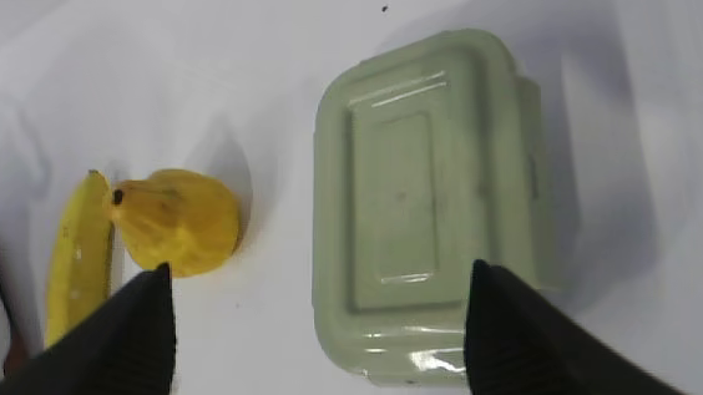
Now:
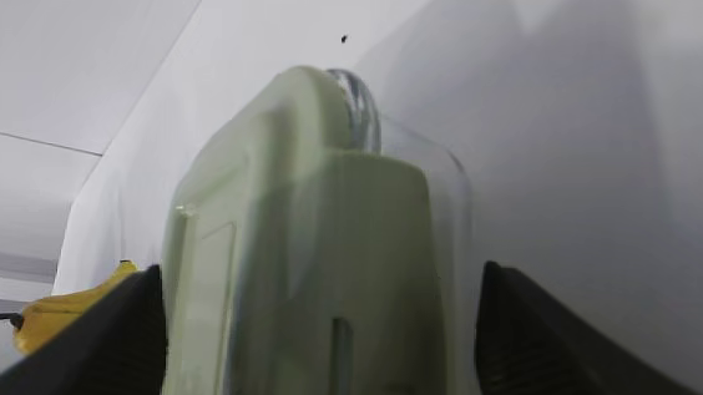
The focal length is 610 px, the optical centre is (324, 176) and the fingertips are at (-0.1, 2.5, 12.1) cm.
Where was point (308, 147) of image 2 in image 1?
[498, 72]
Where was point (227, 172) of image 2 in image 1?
[407, 84]
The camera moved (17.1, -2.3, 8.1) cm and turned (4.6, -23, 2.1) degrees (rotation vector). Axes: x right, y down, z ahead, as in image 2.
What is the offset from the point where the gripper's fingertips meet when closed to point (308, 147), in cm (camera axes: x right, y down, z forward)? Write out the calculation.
Same point in image 1: (498, 72)
Lens distortion: small
With the camera's turn undone = (498, 72) rotated by (-4.6, 23, -2.1) degrees = (807, 91)
Disparity in x = 807 - 308 = 499 px
Pixels from centre = 807 - 324 = 483 px
Depth = (focal length × move right - pixels from centre × move ahead) / disparity = (610 × 17.1 - 483 × 8.1) / 499 = (10431 - 3912.3) / 499 = 6518.7 / 499 = 13.1 cm
Right of the camera = (x - centre x) × depth / focal length = (308 - 324) × 13.1 / 610 = -0.3 cm
Down from the camera = (y - centre y) × depth / focal length = (147 - 176) × 13.1 / 610 = -0.6 cm
Offset = (right, down, depth) - fingertips = (-0.3, -0.6, 13.1) - (-0.1, 2.5, 12.1) = (-0.2, -3.1, 1.0) cm
Between the fingers? no
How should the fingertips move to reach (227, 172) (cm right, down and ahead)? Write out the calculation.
Same point in image 1: (407, 84)
Lens distortion: small
With the camera's turn undone = (407, 84) rotated by (-4.6, 23, -2.1) degrees = (681, 116)
Disparity in x = 681 - 227 = 454 px
Pixels from centre = 681 - 324 = 357 px
Depth = (focal length × move right - pixels from centre × move ahead) / disparity = (610 × 17.1 - 357 × 8.1) / 454 = (10431 - 2891.7) / 454 = 7539.3 / 454 = 16.6 cm
Right of the camera = (x - centre x) × depth / focal length = (227 - 324) × 16.6 / 610 = -2.6 cm
Down from the camera = (y - centre y) × depth / focal length = (172 - 176) × 16.6 / 610 = -0.1 cm
Offset = (right, down, depth) - fingertips = (-2.6, -0.1, 16.6) - (-0.1, 2.5, 12.1) = (-2.5, -2.6, 4.5) cm
Between the fingers? no
